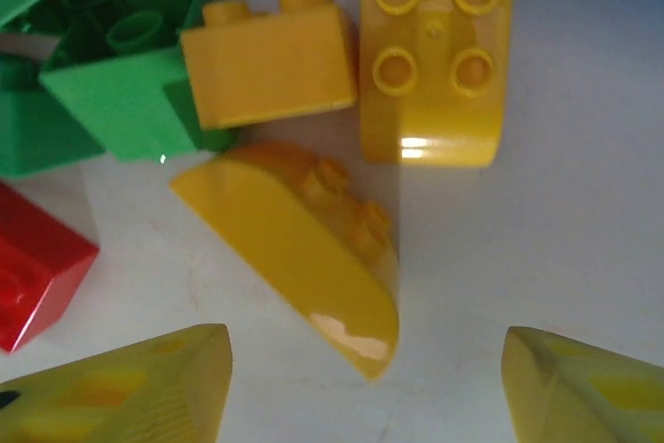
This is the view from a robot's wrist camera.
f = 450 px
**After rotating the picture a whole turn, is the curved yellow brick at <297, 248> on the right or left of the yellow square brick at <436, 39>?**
left

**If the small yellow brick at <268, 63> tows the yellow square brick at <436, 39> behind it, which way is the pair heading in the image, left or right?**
left

